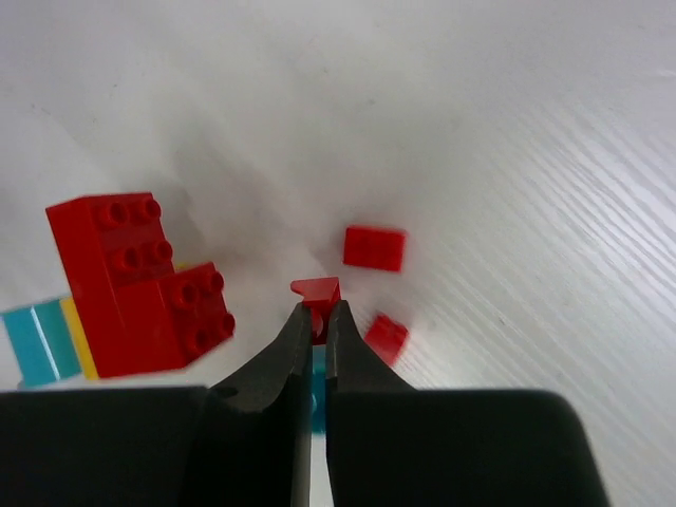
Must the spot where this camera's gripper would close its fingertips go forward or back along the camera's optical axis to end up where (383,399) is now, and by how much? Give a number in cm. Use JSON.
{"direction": "back", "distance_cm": 11.6}

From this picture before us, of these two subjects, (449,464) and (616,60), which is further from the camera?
(616,60)

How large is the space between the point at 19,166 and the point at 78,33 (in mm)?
79

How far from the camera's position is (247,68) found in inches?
6.75

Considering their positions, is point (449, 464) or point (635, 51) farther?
point (635, 51)

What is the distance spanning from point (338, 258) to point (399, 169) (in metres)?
0.044

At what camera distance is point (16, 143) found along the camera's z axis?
0.709ft

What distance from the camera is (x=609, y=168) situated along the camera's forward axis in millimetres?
142

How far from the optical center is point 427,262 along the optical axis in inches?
6.54

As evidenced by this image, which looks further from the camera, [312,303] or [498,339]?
[498,339]

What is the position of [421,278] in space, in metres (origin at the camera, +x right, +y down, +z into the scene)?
(0.033, 0.009, 0.168)

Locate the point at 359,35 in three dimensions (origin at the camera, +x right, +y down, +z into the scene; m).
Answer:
(0.007, -0.083, 0.156)

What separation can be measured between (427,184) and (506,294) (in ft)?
0.170

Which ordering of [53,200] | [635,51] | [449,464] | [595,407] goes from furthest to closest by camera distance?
1. [53,200]
2. [595,407]
3. [635,51]
4. [449,464]

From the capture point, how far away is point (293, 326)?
11.6 cm

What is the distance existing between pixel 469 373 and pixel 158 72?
7.34 inches

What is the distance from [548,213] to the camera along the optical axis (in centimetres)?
15.0

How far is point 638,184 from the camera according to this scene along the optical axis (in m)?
0.140

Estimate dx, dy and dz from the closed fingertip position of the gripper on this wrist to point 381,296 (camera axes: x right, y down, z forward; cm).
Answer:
(2.3, -0.3, 2.5)

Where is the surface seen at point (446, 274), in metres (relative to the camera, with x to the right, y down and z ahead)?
(0.042, 0.007, 0.165)

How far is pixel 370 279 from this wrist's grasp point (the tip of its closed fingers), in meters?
0.032

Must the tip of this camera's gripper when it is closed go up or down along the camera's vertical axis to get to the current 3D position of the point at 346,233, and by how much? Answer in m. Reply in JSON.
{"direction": "up", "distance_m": 0.028}

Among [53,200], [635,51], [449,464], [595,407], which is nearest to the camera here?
[449,464]

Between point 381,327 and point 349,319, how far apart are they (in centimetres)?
4.5

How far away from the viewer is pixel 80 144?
20.4cm

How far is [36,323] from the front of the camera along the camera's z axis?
0.154m

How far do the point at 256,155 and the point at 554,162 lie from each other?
116 millimetres
